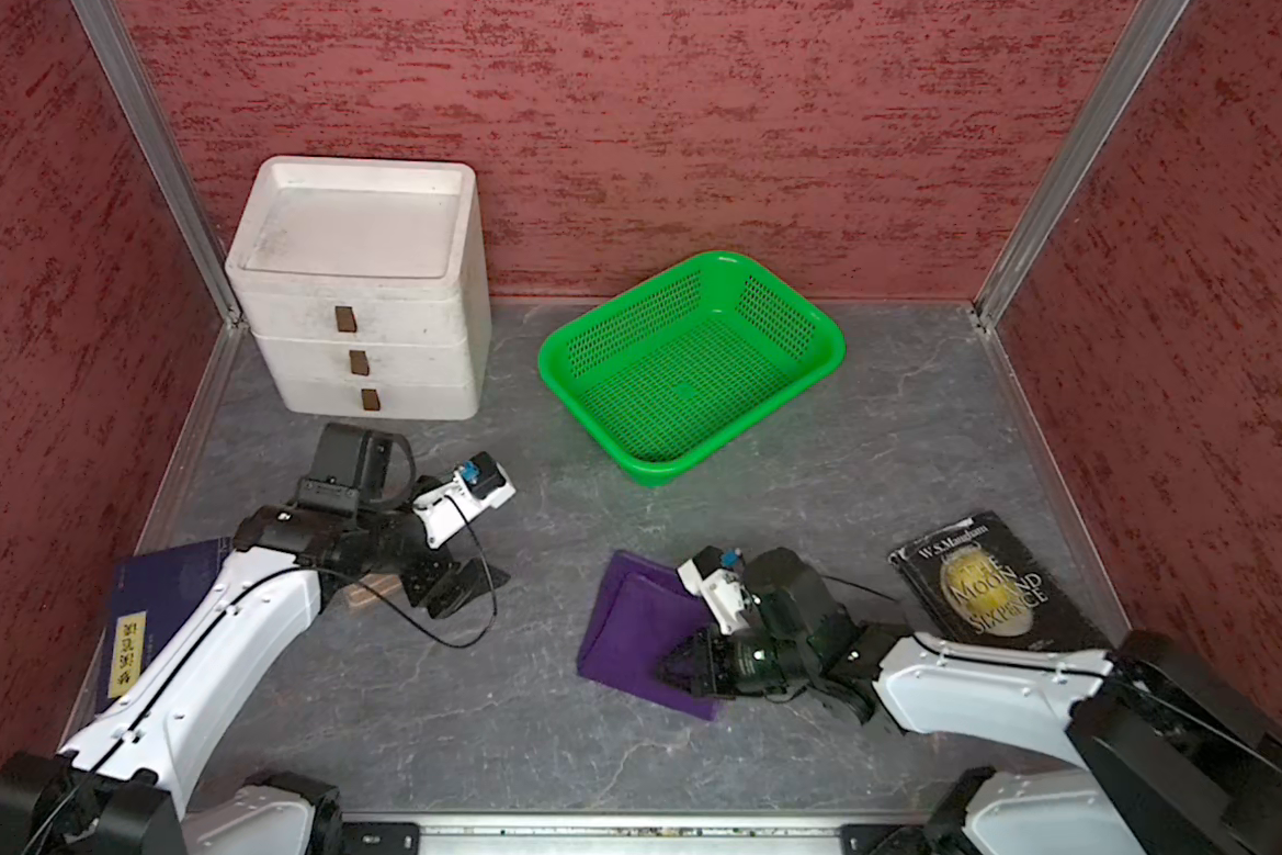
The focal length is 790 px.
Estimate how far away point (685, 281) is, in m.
1.160
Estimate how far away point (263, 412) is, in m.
1.100
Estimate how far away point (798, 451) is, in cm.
107.1
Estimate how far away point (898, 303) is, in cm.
124.5
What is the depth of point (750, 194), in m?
1.119
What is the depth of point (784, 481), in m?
1.037
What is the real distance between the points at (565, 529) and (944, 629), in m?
0.451
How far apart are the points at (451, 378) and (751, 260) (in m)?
0.469
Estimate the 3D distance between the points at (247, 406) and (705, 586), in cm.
69.1
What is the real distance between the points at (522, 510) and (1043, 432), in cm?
76.1
